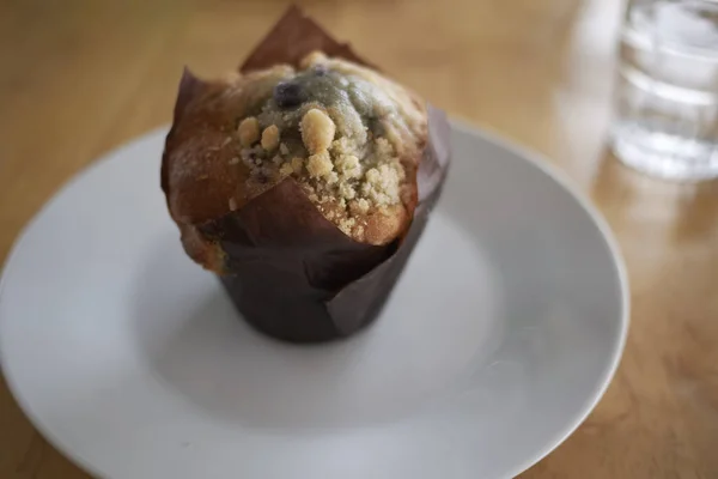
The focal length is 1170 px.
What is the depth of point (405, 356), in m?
0.357
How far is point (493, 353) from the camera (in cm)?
35.2
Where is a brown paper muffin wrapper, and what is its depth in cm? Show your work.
Position in the image: (305, 243)
Opposite edges: (310, 341), (315, 23)
Size in pixels = sqrt((315 - 310)**2 + (341 - 23)**2) = 318 px
Actual size ~ 9.4 cm
Depth = focal length * actual size / size in pixels = 1170 * 9.4 / 318 = 34.6 cm
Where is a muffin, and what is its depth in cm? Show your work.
Position in the image: (300, 183)
Opposite edges: (286, 16), (317, 339)
Size in pixels = sqrt((317 - 286)**2 + (339 - 16)**2) = 324 px
Actual size ~ 9.5 cm
Depth = focal length * actual size / size in pixels = 1170 * 9.5 / 324 = 34.3 cm
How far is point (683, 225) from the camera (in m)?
0.425
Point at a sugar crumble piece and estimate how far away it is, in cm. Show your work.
Position in the image: (317, 131)
Opposite edges: (315, 108), (318, 152)
Size in pixels = sqrt((318 - 315)**2 + (152 - 108)**2) = 44 px
Actual size ~ 1.2 cm
Depth = focal length * actual size / size in pixels = 1170 * 1.2 / 44 = 31.9 cm
